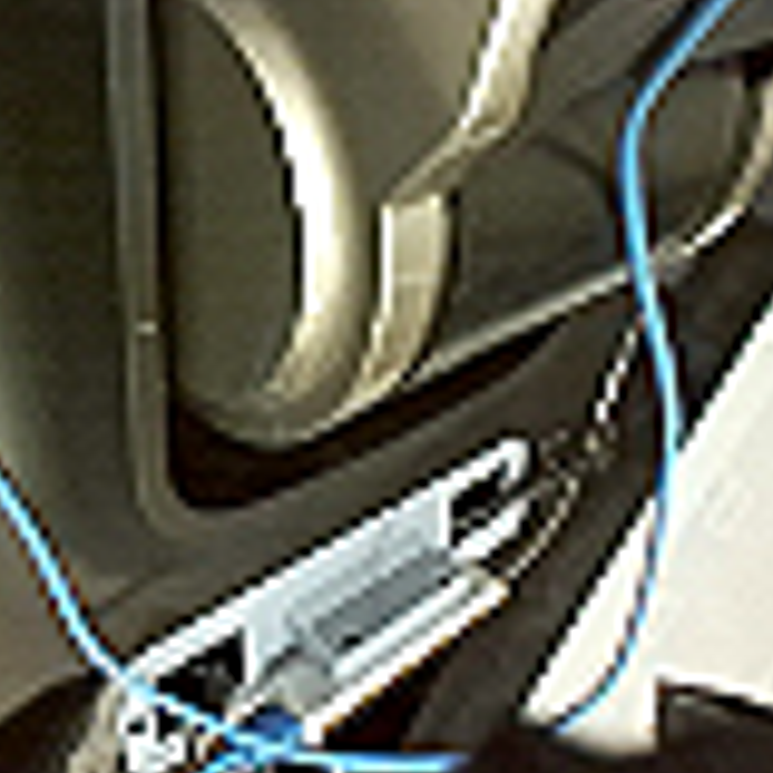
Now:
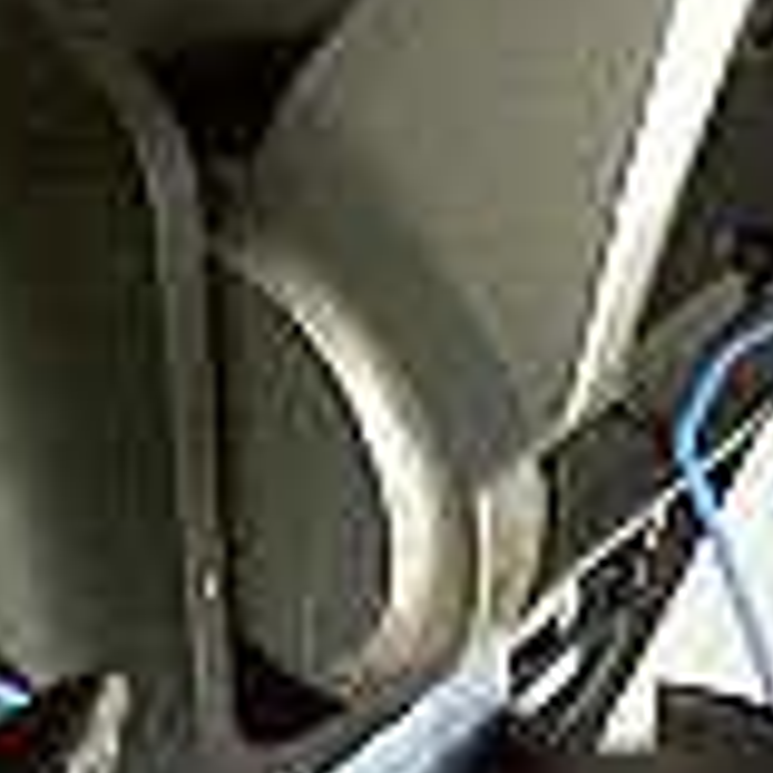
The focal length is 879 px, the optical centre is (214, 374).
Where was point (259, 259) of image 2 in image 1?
out of view
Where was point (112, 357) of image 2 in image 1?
[60, 81]
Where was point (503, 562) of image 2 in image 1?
[408, 274]
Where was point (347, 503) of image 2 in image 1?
[268, 218]
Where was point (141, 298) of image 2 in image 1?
[87, 14]
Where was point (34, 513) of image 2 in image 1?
out of view
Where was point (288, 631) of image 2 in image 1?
[217, 371]
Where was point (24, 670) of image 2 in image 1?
out of view
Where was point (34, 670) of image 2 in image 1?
out of view
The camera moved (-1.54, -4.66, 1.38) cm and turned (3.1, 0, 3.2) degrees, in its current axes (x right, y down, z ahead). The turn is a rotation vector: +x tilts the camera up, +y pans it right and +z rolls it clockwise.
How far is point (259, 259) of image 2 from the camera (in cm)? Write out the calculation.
Same point in image 1: out of view, so can't triangulate
Depth by eye ≈ 16.4 cm
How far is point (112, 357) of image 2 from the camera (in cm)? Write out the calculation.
Same point in image 1: (60, 81)
Lens distortion: small
Corrected for the turn = (60, 81) rotated by (-3.1, 0, -3.2) degrees = (48, 142)
Disparity in y = 142 − 357 = -215 px
Pixels from centre = 142 − 374 = -232 px
Depth = (focal length × move down − pixels from centre × move ahead) / disparity = (879 × (-4.66) − (-232) × 1.38) / (-215) = (-4096.14 − (-320.16)) / (-215) = -3775.98 / (-215) = 17.6 cm
